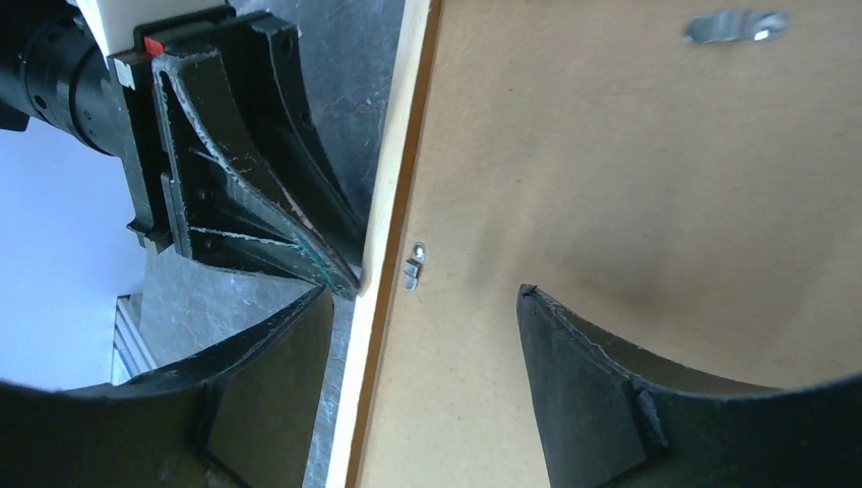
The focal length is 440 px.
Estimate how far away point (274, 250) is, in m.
0.21
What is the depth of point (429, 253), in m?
0.20
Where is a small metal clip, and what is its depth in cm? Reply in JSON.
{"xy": [414, 263], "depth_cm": 20.8}
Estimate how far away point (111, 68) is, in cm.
15.2
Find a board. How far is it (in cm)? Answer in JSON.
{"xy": [638, 170], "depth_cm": 14.1}
